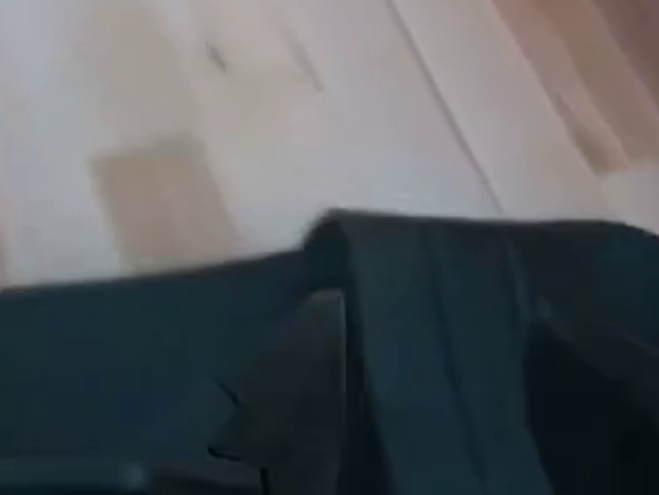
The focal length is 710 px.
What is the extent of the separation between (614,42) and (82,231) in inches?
9.12

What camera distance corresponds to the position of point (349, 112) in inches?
10.71

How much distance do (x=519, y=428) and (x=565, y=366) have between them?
0.12 metres

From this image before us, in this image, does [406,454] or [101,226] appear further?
[101,226]

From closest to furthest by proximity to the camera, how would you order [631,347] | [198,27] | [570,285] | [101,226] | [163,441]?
[163,441], [631,347], [570,285], [101,226], [198,27]

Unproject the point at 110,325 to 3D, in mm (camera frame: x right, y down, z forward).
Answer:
(-63, 22, 211)

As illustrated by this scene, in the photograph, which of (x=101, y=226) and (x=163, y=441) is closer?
(x=163, y=441)

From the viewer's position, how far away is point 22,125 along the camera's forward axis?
0.25 meters

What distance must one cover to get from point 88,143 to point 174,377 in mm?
96

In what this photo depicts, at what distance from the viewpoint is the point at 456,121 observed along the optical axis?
10.90 inches

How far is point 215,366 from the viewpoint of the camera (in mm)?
213

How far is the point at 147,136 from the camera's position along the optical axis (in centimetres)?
25.8

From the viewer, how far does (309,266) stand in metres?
0.22

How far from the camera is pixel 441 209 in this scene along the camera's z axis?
10.40 inches

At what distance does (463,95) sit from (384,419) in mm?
144

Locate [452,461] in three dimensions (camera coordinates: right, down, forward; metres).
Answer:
(0.033, 0.058, 0.195)

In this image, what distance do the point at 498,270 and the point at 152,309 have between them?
0.337 feet

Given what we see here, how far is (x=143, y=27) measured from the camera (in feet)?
0.89

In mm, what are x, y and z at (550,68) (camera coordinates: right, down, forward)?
(94, -75, 290)

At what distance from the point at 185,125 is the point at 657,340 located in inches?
7.03

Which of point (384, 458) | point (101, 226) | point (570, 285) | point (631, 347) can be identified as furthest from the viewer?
point (101, 226)

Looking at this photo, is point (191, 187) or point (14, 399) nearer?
point (14, 399)

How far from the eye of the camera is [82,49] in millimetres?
265
